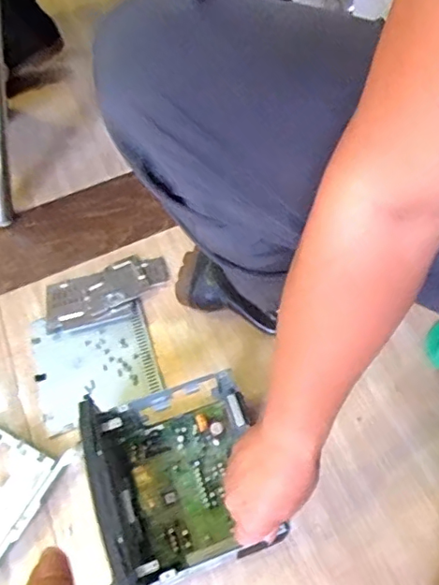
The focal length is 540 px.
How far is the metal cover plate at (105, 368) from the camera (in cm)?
72.6
